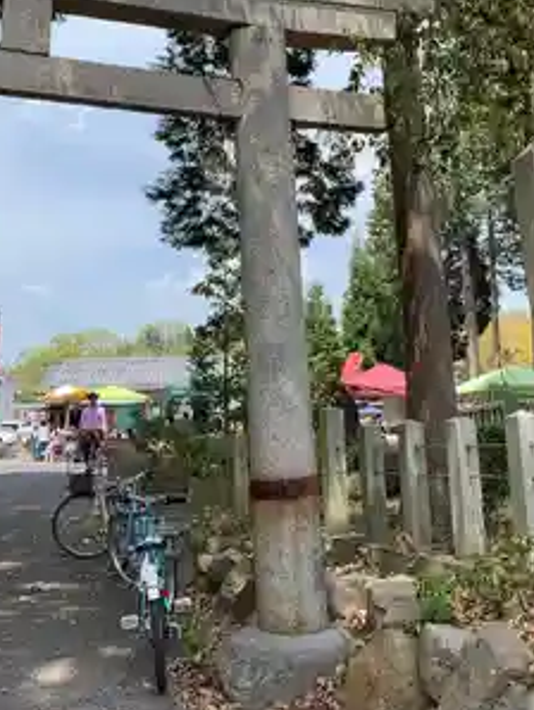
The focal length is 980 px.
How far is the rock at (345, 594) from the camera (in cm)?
599.6
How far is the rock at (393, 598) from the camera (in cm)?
508.6
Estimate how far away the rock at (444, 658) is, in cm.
451.2
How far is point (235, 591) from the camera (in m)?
6.424
